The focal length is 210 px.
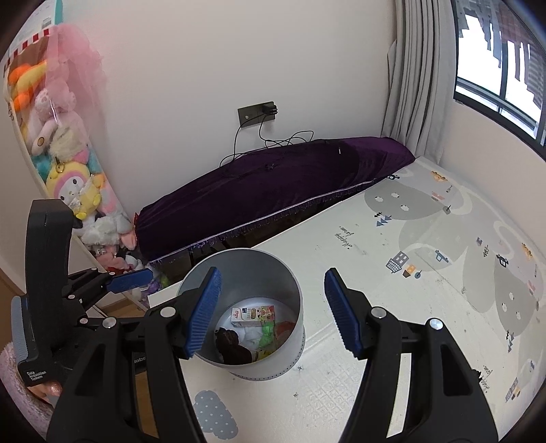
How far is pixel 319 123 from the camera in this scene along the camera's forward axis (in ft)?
3.28

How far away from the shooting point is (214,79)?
25.96 inches

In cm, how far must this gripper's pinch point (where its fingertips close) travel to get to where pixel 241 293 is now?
43.9

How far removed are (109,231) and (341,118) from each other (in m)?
1.23

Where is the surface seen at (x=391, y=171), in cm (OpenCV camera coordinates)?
(65.1, -26.2, 100.8)

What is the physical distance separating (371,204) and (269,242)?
1.570 feet

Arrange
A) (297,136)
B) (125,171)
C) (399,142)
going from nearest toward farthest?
1. (125,171)
2. (297,136)
3. (399,142)

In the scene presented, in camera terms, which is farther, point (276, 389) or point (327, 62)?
point (327, 62)

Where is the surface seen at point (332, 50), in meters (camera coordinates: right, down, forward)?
(0.296, -0.843, 0.772)

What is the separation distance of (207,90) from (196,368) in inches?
37.05

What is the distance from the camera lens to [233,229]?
2.508ft

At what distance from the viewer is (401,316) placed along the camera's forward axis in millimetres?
488

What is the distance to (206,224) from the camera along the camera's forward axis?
0.72 meters

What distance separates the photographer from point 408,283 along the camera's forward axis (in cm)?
55.7

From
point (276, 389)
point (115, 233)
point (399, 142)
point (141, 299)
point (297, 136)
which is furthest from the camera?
point (399, 142)

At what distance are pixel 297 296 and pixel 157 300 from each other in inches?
20.57

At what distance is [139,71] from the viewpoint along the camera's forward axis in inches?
19.38

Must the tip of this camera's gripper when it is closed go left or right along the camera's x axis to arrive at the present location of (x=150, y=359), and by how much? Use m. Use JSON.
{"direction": "left", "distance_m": 0.042}

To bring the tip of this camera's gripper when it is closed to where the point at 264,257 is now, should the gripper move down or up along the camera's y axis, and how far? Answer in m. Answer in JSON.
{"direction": "down", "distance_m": 0.035}

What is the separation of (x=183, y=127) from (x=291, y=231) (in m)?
0.59

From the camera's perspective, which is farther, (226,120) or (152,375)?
(226,120)

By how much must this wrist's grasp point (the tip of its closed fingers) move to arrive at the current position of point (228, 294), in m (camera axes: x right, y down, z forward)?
(-0.115, 0.157, 0.376)

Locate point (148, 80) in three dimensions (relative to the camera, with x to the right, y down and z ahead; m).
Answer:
(-0.447, -0.499, 0.533)

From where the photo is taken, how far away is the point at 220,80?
2.202ft

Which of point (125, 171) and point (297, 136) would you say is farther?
point (297, 136)

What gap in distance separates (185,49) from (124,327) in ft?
2.80

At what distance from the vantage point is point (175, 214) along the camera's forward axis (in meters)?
0.72
